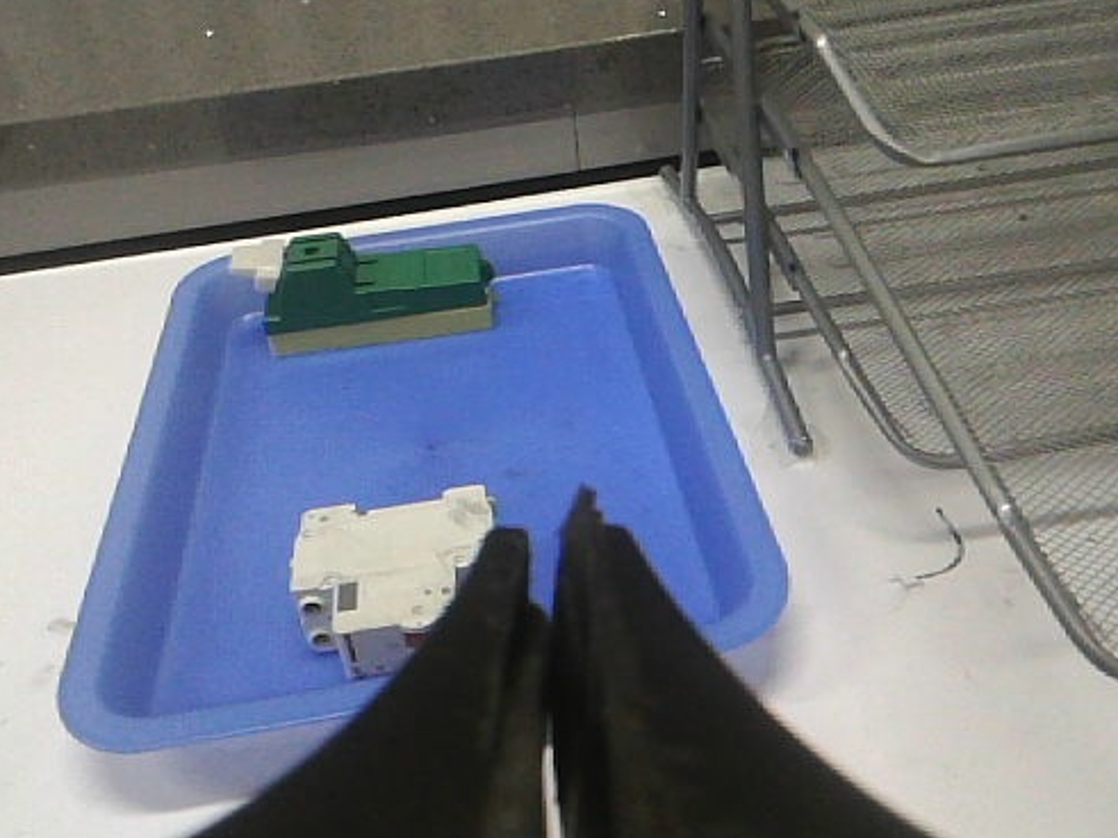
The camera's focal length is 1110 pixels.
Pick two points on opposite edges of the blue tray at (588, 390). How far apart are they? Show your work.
Physical size ≈ 25.6 cm
Opposite edges: (110, 518), (720, 411)
Size in the image = √((720 - 110)² + (518 - 411)²) = 619 px
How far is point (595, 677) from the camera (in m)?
0.089
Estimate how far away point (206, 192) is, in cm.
69.4
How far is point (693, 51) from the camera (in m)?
0.596
